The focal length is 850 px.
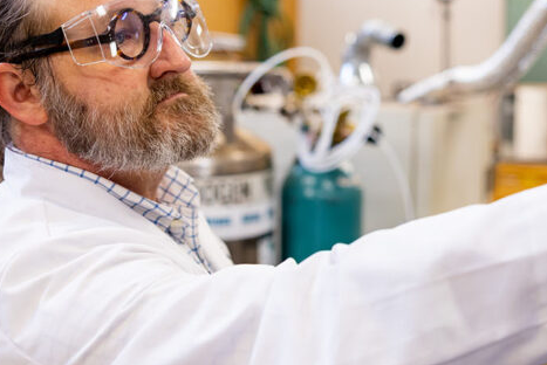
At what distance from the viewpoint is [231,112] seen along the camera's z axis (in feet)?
7.53

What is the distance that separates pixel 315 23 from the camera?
5.89 m

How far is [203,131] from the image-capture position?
1043 mm

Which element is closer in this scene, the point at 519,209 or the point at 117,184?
the point at 519,209

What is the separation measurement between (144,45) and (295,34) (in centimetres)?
494

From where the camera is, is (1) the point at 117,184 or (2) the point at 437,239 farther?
(1) the point at 117,184

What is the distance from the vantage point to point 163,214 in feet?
3.44

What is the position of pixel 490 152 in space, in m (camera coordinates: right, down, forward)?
(0.85, -0.12, 3.29)

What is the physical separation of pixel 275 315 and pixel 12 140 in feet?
1.91

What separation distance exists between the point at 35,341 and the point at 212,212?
55.2 inches

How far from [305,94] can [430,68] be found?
338cm

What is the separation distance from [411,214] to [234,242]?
55cm

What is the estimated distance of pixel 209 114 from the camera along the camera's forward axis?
1.06m

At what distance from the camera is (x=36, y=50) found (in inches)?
39.7

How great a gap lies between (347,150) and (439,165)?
1.97ft

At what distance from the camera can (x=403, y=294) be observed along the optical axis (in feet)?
1.99

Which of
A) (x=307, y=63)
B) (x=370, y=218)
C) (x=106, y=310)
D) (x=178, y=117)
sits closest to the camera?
(x=106, y=310)

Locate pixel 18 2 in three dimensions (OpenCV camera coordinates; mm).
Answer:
(-292, -208, 1031)

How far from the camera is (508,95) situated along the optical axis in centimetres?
488

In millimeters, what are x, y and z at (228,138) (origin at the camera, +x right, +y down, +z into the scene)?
(-113, -116, 2270)

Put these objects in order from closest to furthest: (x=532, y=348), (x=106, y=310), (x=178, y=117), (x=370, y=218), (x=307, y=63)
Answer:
1. (x=532, y=348)
2. (x=106, y=310)
3. (x=178, y=117)
4. (x=370, y=218)
5. (x=307, y=63)

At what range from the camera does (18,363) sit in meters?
0.80

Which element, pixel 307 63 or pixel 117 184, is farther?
pixel 307 63
